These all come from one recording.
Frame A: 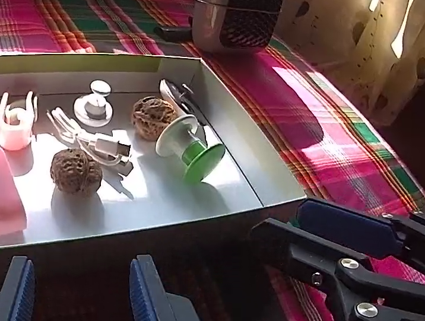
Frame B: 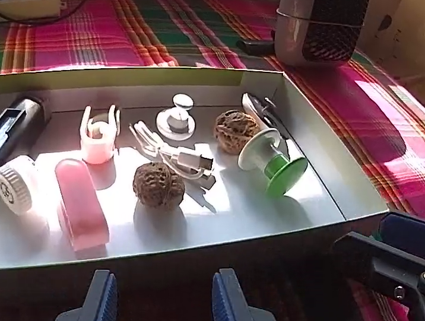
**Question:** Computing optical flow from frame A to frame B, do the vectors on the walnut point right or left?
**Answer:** right

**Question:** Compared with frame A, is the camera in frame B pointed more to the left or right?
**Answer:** left

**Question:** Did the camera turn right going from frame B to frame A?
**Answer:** yes

